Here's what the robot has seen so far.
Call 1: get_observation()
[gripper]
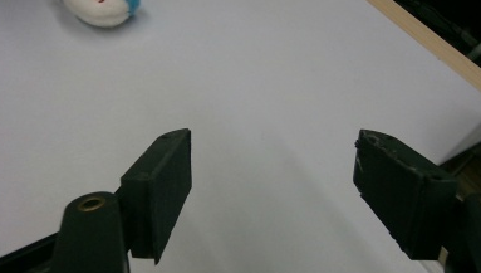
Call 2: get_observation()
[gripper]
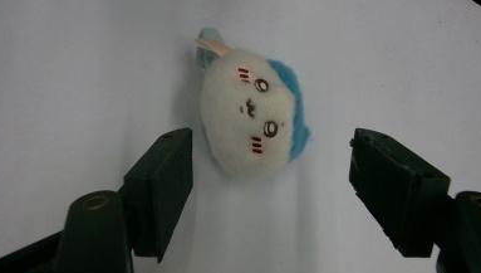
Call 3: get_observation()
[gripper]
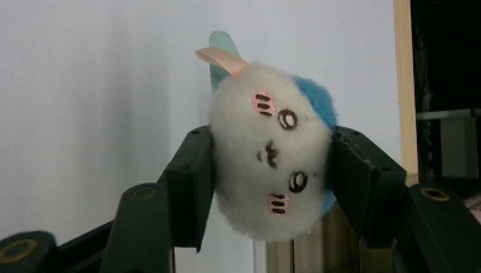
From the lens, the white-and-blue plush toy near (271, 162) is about 7.4 centimetres away.
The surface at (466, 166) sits 114.5 centimetres from the camera.
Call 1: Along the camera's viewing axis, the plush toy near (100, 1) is 23.0 centimetres out.
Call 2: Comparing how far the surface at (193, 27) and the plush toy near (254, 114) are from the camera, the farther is the surface at (193, 27).
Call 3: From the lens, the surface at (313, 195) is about 7.9 centimetres away.
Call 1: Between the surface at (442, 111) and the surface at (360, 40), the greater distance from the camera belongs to the surface at (360, 40).
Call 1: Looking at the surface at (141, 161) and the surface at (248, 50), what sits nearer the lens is the surface at (141, 161).
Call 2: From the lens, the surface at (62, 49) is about 12.3 centimetres away.
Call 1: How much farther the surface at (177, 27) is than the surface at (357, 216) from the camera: 7.5 centimetres.
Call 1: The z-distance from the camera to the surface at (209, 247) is 17.4 centimetres.
